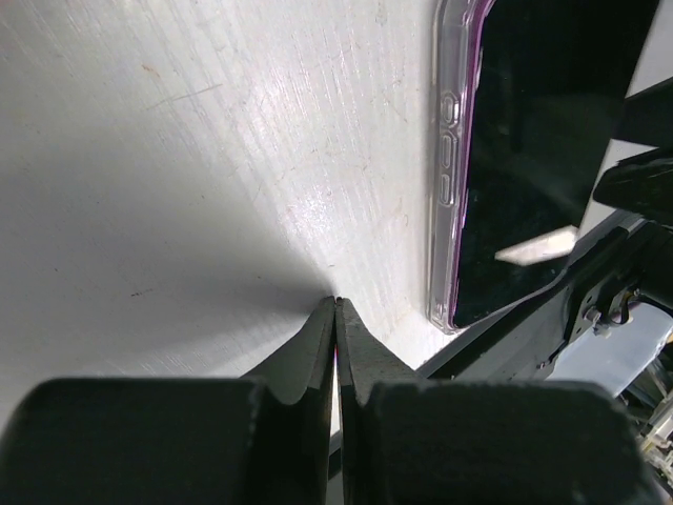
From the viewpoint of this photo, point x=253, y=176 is 105 millimetres away.
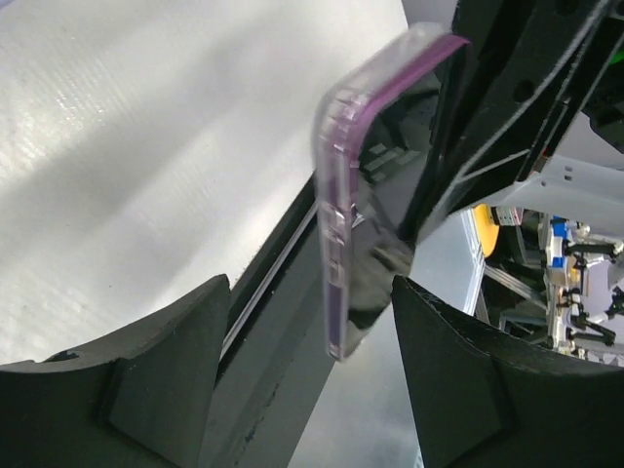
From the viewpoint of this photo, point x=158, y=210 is 249 millimetres away.
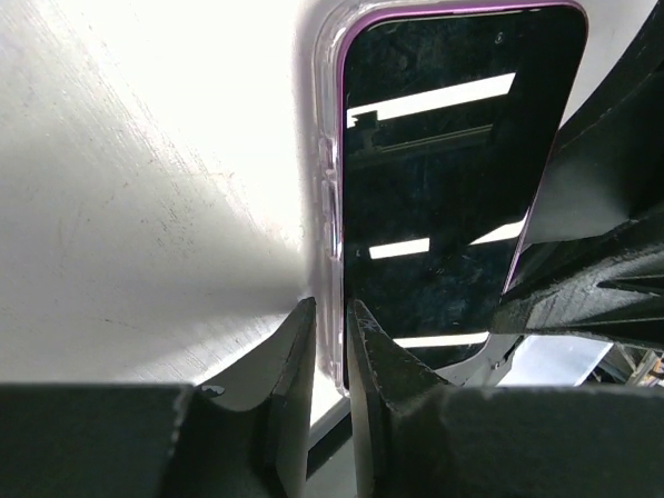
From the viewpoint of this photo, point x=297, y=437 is 87 millimetres away.
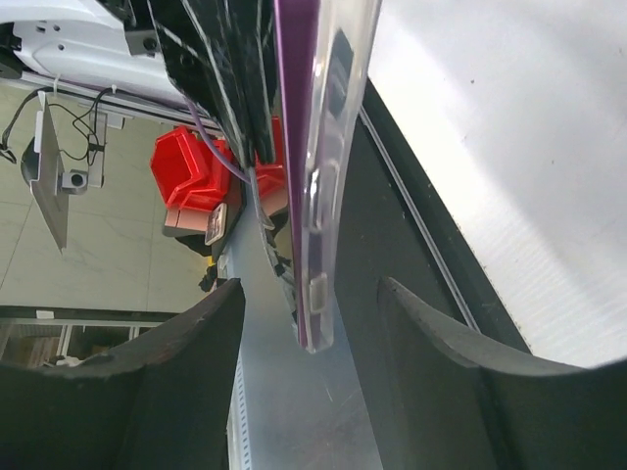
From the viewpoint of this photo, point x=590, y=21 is 214 millimetres away.
